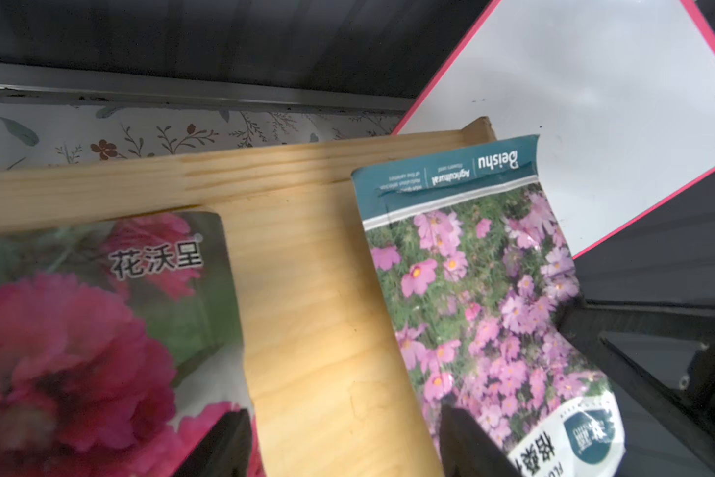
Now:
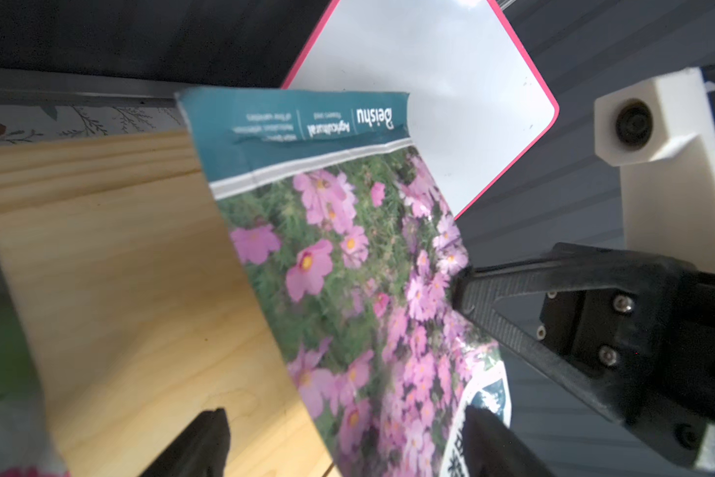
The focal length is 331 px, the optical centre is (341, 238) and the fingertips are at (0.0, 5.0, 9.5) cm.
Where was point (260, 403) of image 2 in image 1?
[393, 399]
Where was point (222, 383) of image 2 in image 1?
[364, 372]
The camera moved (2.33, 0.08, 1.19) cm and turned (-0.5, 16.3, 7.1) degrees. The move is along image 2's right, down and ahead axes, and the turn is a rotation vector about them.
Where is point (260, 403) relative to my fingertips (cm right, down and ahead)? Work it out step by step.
Match in image 1: (393, 399)
Lens distortion: small
Without the rotation = (393, 399) rotated by (0.5, -16.3, -7.1) degrees = (317, 392)
Disparity in x = 317 - 260 = 57 px
Pixels from centre = 317 - 341 = -24 px
Depth = (focal length * move right - pixels from centre * move ahead) / disparity = (331 * 2.33 - (-24) * 1.19) / 57 = (771.23 - (-28.56)) / 57 = 799.79 / 57 = 14.0 cm
Right of the camera ≈ -3.4 cm
Down from the camera ≈ 6.5 cm
From the fingertips = (right, down, depth) - fingertips = (-3.4, 6.5, 14.0) - (0.0, 5.0, 9.5) = (-3.4, 1.5, 4.5) cm
Is that point where the fingertips would close? no
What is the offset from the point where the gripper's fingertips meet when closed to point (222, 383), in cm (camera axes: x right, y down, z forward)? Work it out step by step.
Match in image 1: (364, 372)
Lens distortion: small
Without the rotation = (364, 372) rotated by (0.5, -16.3, -7.1) degrees = (286, 372)
Disparity in x = 286 - 222 = 64 px
Pixels from centre = 286 - 341 = -55 px
Depth = (focal length * move right - pixels from centre * move ahead) / disparity = (331 * 2.33 - (-55) * 1.19) / 64 = (771.23 - (-65.45)) / 64 = 836.68 / 64 = 13.1 cm
Right of the camera ≈ -4.7 cm
Down from the camera ≈ 5.4 cm
From the fingertips = (right, down, depth) - fingertips = (-4.7, 5.4, 13.1) - (0.0, 5.0, 9.5) = (-4.7, 0.4, 3.6) cm
Is that point where the fingertips would close? no
